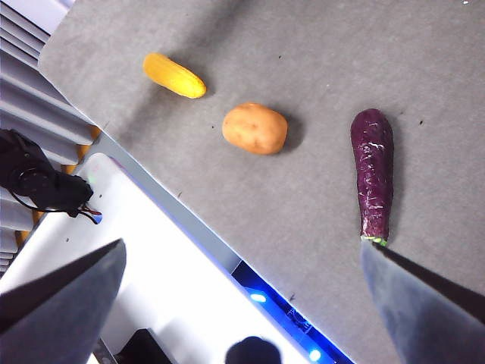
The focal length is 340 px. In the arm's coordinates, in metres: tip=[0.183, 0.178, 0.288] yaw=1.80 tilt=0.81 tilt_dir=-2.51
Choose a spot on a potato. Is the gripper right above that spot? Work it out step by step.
Potato: pixel (255, 127)
Where the gripper would land: (343, 289)
Offset right in the image ≈ -0.080 m
Offset up in the image ≈ 0.186 m
Image right, in the arm's axes = (cos(yaw), sin(yaw)) = (cos(1.80), sin(1.80)) = (-0.227, 0.974)
Image up, in the arm's axes = (-sin(yaw), cos(yaw)) = (-0.974, -0.227)
Move = offset right * image right + offset up * image up = -0.080 * (-0.227, 0.974) + 0.186 * (-0.974, -0.227) = (-0.163, -0.120) m
New position = tip + move = (0.183, 0.178) + (-0.163, -0.120) = (0.020, 0.058) m
Length of the move = sqrt((-0.163)^2 + (-0.120)^2) = 0.202 m
Lined up (within 0.02 m)? 0.202 >= 0.02, so no
